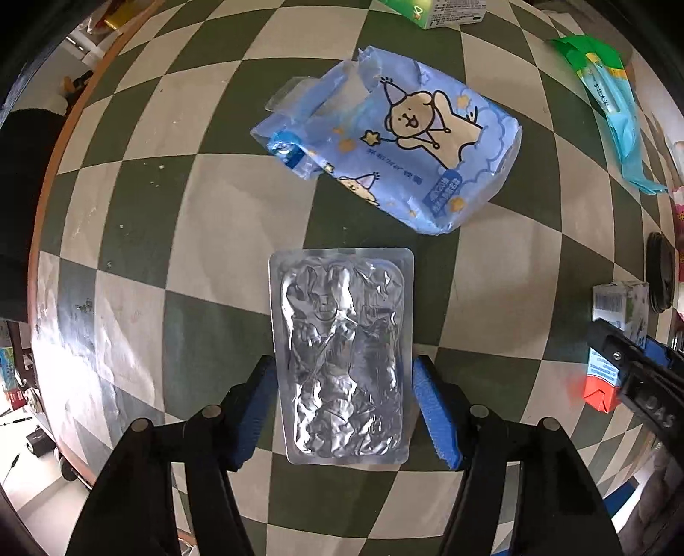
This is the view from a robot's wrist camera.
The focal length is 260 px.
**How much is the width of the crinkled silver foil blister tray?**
Looks like 6.2 centimetres.

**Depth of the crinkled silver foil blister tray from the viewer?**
I'd say 11.3 centimetres.

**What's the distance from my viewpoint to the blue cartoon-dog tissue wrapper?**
I'd estimate 9.3 centimetres.

